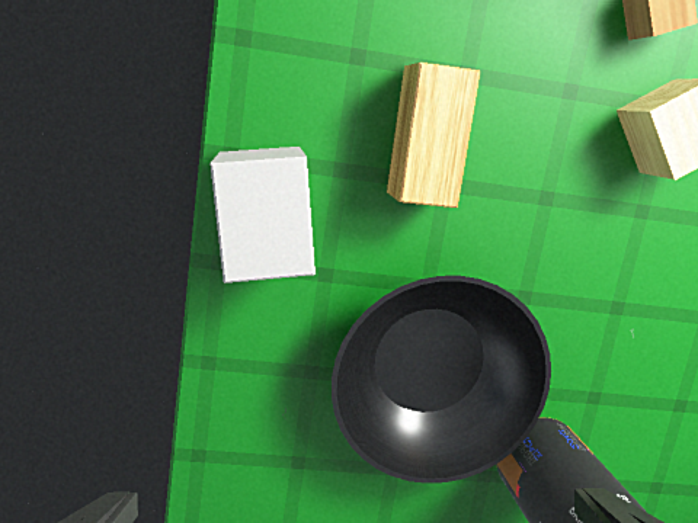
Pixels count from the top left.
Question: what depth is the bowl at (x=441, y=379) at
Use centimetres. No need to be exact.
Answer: Approx. 38 centimetres

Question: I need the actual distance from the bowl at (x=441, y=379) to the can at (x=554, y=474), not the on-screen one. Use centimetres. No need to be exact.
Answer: Approx. 8 centimetres

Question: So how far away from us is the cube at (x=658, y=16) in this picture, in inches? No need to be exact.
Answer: Approx. 13 inches

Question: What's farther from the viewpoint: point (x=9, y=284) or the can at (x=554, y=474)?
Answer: Point (x=9, y=284)

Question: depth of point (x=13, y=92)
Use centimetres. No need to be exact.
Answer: Approx. 109 centimetres

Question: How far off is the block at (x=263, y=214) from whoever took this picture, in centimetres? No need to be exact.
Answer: Approx. 29 centimetres

